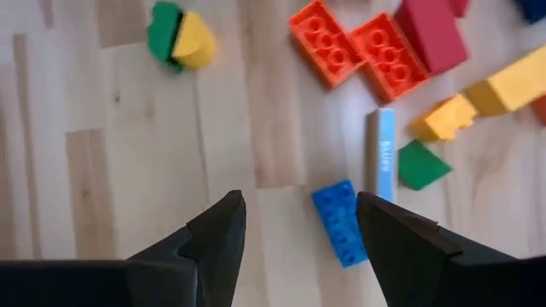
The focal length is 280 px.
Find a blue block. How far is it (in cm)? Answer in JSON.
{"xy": [334, 199], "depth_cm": 21.9}
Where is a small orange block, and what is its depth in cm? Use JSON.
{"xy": [327, 46], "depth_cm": 22.5}
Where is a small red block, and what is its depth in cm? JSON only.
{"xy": [423, 16], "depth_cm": 20.6}
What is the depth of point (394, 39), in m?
0.22
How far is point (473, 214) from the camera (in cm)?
23.0
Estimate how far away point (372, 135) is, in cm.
22.7
